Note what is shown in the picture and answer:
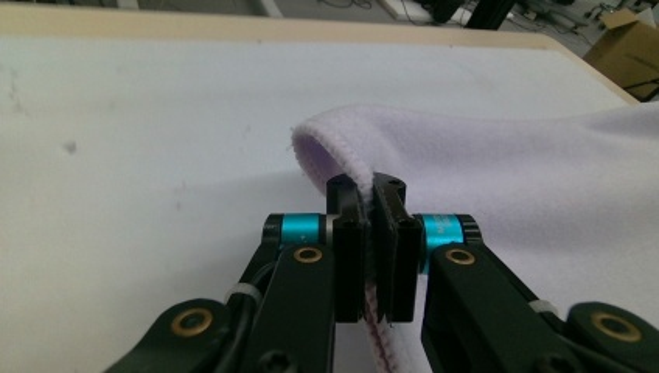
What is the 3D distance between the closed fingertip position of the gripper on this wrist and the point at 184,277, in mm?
75

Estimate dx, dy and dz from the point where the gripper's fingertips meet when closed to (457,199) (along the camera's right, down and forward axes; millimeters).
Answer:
(62, 0, 75)

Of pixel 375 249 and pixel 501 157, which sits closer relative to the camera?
pixel 375 249

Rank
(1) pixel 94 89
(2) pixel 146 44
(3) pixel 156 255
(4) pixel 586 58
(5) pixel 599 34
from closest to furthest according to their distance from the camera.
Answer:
1. (3) pixel 156 255
2. (1) pixel 94 89
3. (2) pixel 146 44
4. (4) pixel 586 58
5. (5) pixel 599 34

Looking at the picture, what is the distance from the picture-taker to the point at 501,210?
0.20 metres

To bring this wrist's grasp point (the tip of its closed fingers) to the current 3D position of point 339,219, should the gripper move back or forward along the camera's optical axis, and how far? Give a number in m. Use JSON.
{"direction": "back", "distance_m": 0.031}

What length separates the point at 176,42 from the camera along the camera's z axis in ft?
0.74

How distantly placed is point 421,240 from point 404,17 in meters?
2.18

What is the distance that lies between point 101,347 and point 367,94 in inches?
8.28

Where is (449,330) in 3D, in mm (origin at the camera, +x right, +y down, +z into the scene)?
(25, 30, 70)

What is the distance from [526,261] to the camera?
186 mm

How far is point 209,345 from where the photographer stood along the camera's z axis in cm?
5.0

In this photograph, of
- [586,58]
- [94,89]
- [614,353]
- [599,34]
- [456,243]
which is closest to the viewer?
[614,353]

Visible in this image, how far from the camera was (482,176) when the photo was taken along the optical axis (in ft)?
0.68

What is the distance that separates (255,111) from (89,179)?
0.09 meters

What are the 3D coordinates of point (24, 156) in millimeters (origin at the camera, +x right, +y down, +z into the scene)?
(-133, -13, 146)

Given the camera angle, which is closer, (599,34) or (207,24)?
(207,24)

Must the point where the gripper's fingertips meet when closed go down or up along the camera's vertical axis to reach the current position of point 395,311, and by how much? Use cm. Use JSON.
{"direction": "down", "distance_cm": 2.3}

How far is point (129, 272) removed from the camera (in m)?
0.13

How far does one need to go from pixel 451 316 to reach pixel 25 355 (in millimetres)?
128

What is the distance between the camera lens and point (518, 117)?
0.942 ft

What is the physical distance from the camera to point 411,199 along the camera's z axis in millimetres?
178

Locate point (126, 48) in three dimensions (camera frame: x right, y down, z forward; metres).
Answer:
(-0.127, -0.086, 0.209)

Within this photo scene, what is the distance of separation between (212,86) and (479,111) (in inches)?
8.19

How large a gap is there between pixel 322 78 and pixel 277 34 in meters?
0.06

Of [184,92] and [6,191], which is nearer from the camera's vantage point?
[6,191]

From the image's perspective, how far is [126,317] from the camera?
0.12 meters
